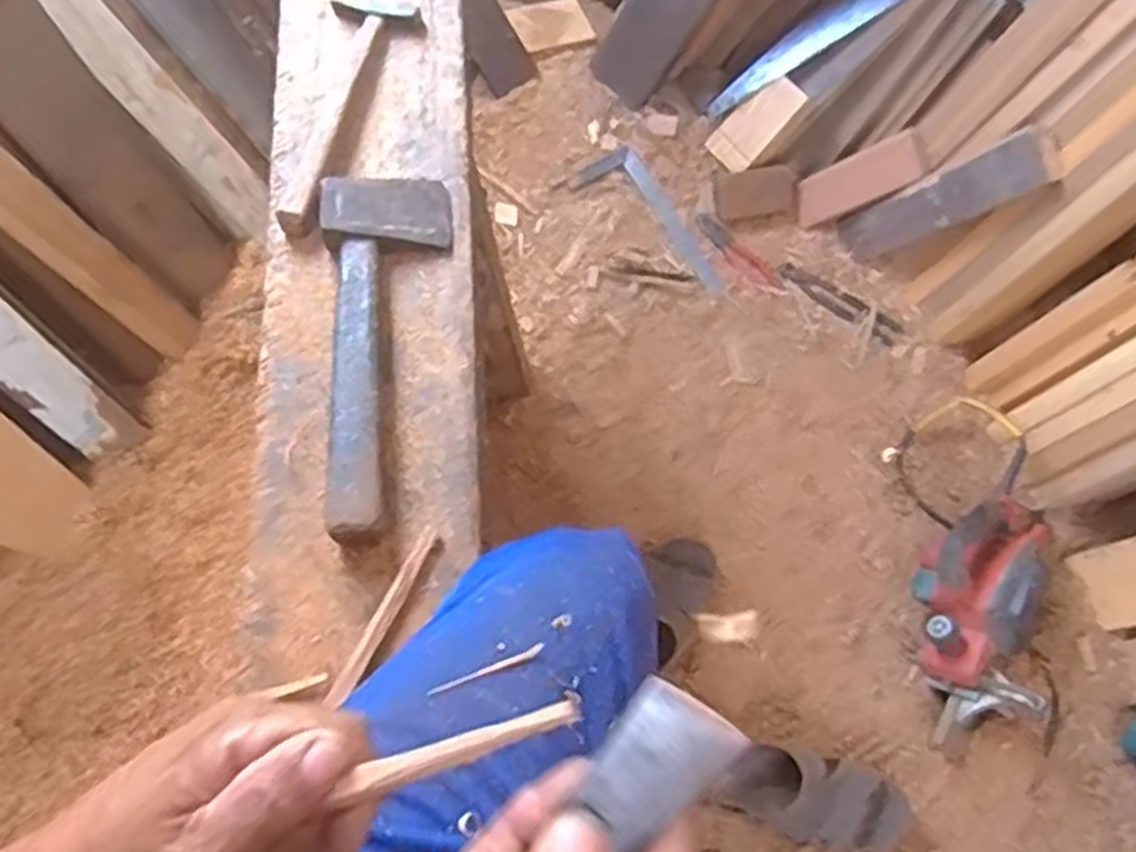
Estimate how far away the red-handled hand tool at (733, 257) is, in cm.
149.3
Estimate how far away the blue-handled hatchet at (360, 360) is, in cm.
74.5
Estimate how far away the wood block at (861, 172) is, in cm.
144.3
